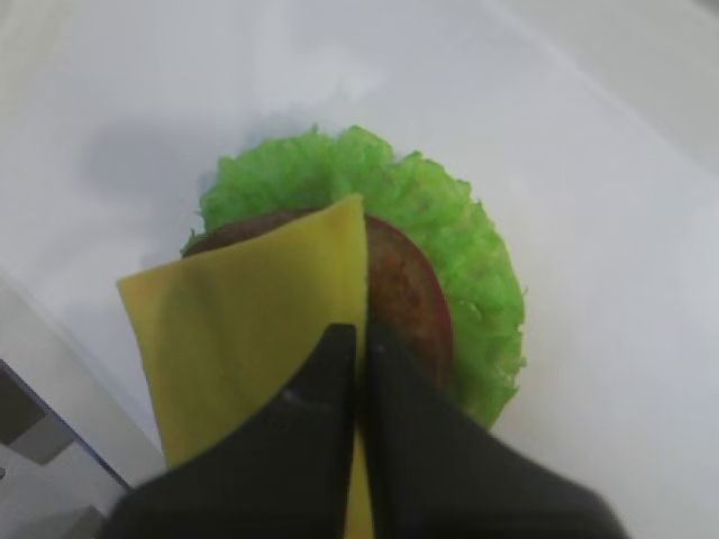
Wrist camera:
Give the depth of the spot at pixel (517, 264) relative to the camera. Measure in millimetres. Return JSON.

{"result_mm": 182}

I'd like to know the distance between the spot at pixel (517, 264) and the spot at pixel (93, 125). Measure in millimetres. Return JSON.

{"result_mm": 172}

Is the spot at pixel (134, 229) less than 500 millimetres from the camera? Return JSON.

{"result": true}

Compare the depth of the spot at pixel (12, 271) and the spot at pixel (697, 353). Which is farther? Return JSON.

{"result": "spot at pixel (12, 271)"}

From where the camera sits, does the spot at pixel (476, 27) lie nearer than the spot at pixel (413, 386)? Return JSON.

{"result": false}

